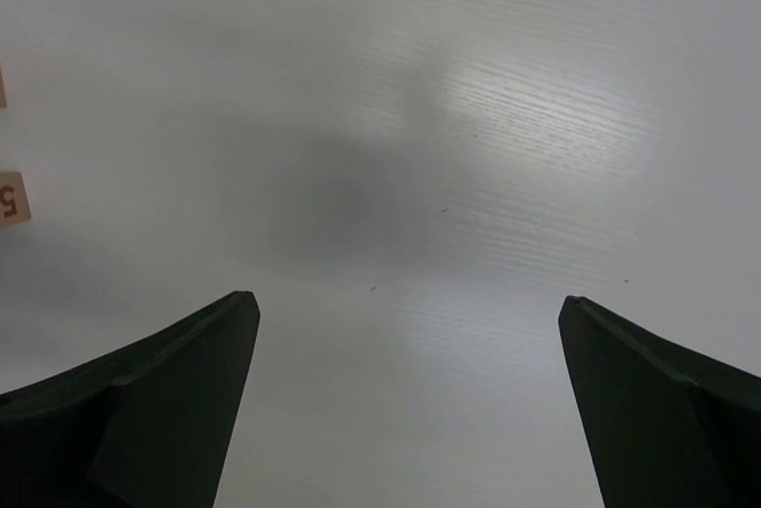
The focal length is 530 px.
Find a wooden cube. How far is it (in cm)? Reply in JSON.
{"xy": [0, 195], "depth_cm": 30.7}
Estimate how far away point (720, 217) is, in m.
0.322
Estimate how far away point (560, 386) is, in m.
0.355
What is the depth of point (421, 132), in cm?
31.1
